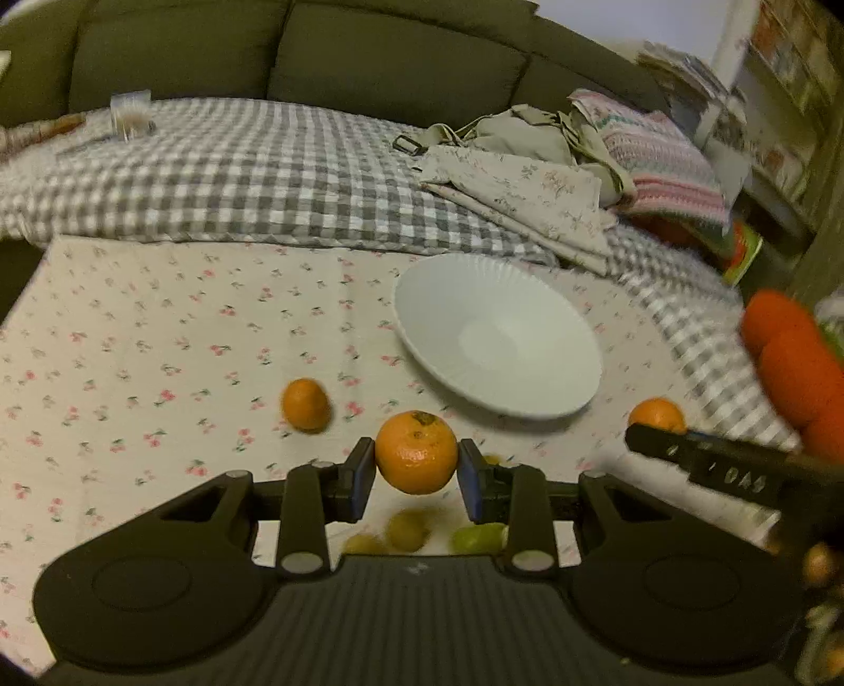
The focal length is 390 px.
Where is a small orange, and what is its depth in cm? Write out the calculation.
Location: (414, 444)
Opposite edges: (416, 410), (416, 494)
Size in the image = 494 - 410 = 84 px
Physical size: about 3.3 cm
Distance = focal length * physical size / size in the image = 390 * 3.3 / 84 = 15.3 cm
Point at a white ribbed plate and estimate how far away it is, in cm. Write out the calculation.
Location: (496, 334)
Opposite edges: (396, 285), (597, 386)
Size in the image = sqrt((597 - 396)^2 + (386 - 285)^2) = 225 px
Physical size: about 21.2 cm
Distance = focal length * physical size / size in the image = 390 * 21.2 / 225 = 36.7 cm
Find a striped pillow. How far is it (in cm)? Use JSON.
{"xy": [675, 182], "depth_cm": 59.3}
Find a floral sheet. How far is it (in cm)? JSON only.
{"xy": [147, 365], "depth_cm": 27.6}
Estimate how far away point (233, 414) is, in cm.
27.2
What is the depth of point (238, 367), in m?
0.301
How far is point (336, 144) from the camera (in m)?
0.552
